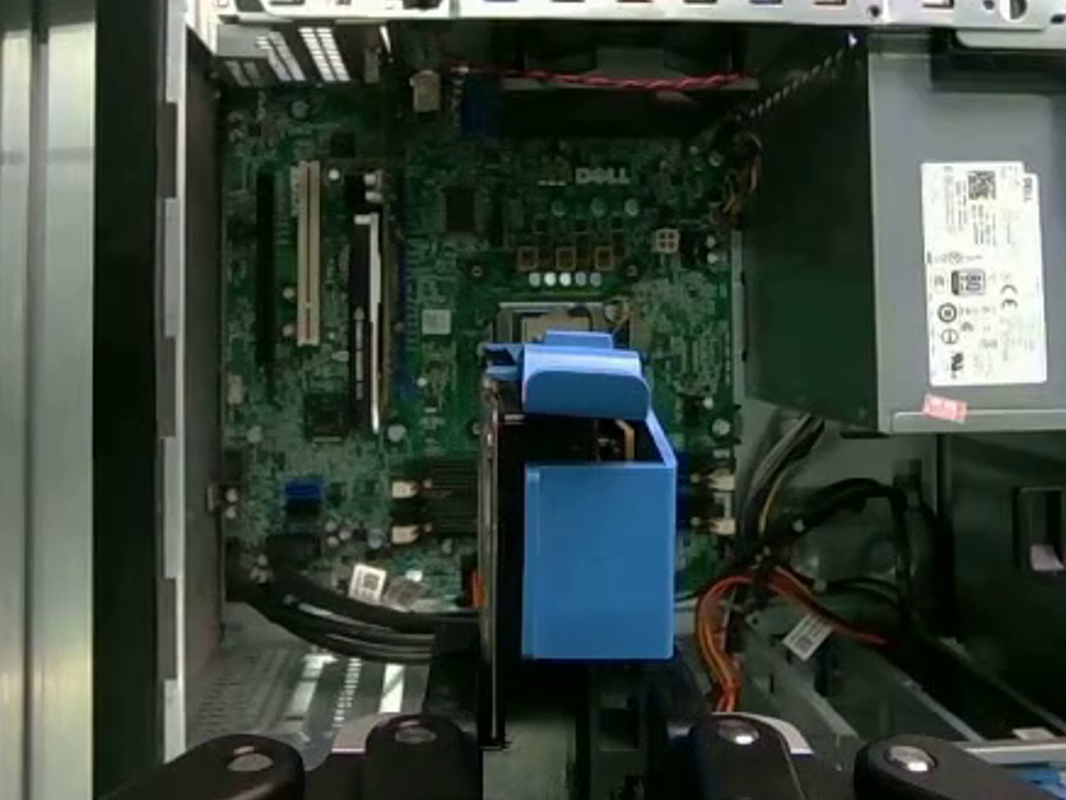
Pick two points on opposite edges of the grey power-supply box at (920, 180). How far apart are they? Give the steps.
Actual span ≈ 13.8 cm
Edge pixels: (919, 35), (922, 430)
Apparent span = √((922 − 919)² + (430 − 35)²) = 395 px
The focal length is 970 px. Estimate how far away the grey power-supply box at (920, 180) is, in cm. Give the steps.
Distance from the camera = focal length × actual span / apparent span = 970 × 13.8 / 395 = 33.9 cm
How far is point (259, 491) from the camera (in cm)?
45.2
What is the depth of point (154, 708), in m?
0.296
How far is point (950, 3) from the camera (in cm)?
32.3
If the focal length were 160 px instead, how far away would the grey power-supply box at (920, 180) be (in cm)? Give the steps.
Distance from the camera = focal length × actual span / apparent span = 160 × 13.8 / 395 = 5.6 cm
